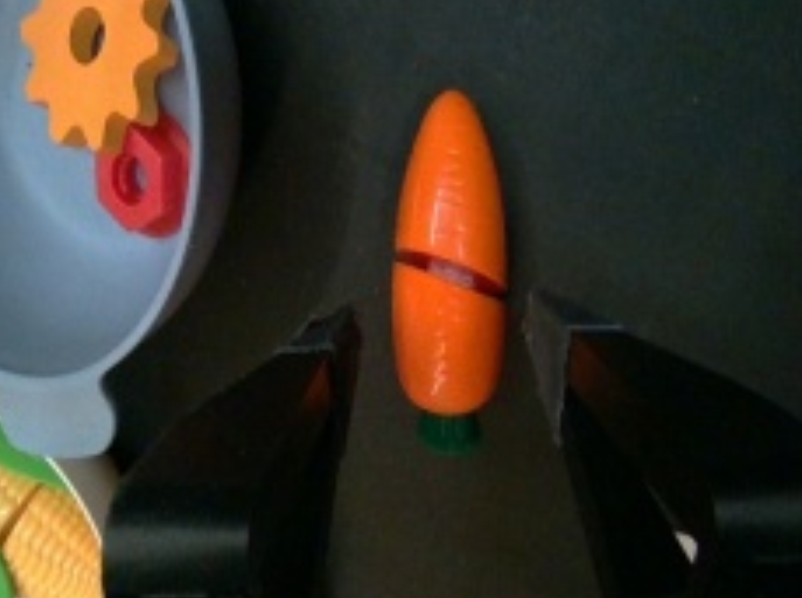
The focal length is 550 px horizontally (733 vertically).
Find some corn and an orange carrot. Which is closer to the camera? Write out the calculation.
Corn: pixel (5, 505), depth ≈ 19.1 cm
Orange carrot: pixel (453, 246), depth ≈ 15.5 cm
Compare the depths: 15.5 < 19.1
Closer: orange carrot
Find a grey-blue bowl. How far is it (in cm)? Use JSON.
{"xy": [36, 197], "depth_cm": 19.5}
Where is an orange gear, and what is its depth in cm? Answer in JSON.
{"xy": [99, 29], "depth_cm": 17.5}
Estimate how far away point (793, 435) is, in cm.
7.6
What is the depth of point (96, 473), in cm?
20.3
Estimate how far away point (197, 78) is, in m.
0.132
